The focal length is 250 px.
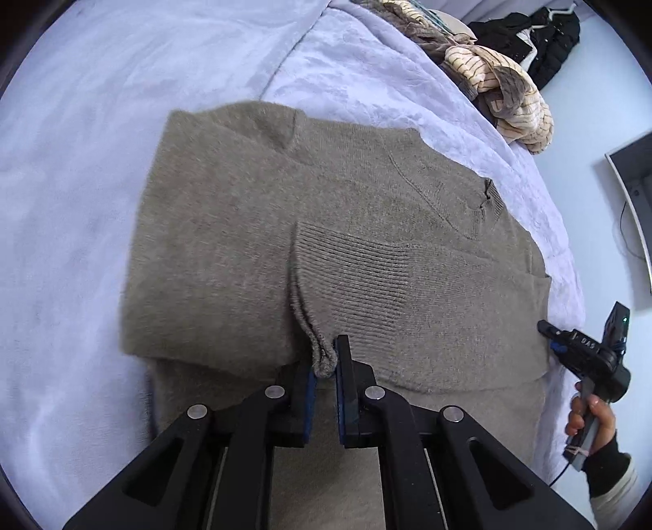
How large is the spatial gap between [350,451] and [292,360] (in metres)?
0.070

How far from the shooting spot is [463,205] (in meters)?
0.218

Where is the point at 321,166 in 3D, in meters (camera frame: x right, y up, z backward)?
(-0.004, 0.077, -0.165)

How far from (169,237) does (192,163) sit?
0.049 metres

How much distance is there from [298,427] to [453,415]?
47 millimetres

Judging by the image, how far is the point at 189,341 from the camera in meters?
0.102

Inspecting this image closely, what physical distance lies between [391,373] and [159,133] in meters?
0.226

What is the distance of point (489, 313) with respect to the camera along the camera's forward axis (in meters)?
0.200

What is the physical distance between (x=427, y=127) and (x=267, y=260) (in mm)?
235

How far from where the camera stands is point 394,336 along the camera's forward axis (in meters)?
0.152

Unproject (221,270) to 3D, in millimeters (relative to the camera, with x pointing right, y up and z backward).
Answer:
(-53, 3, -118)

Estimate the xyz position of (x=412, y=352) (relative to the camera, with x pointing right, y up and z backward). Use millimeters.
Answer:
(56, -50, -156)

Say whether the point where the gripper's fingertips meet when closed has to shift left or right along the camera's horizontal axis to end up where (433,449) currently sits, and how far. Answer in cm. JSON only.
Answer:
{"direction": "right", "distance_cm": 3.3}

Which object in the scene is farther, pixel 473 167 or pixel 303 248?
pixel 473 167

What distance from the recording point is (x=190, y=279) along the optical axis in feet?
0.360

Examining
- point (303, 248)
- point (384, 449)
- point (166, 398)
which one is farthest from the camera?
point (303, 248)

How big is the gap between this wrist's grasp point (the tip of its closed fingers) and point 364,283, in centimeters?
4.3

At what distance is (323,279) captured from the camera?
5.42 inches

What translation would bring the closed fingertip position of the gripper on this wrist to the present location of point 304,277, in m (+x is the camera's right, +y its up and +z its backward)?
(-0.012, 0.034, -0.002)

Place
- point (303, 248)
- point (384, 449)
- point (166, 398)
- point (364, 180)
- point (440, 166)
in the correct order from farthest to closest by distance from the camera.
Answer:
point (440, 166)
point (364, 180)
point (303, 248)
point (166, 398)
point (384, 449)

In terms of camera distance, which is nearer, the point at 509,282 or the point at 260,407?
the point at 260,407

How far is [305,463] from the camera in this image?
11.4 centimetres

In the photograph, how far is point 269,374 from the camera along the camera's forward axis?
11.6cm

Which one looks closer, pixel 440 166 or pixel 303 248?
pixel 303 248

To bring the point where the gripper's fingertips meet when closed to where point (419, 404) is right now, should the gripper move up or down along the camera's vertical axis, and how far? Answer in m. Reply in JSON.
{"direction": "down", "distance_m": 0.055}

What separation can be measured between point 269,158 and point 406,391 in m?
0.178

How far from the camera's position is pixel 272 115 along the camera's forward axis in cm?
15.9
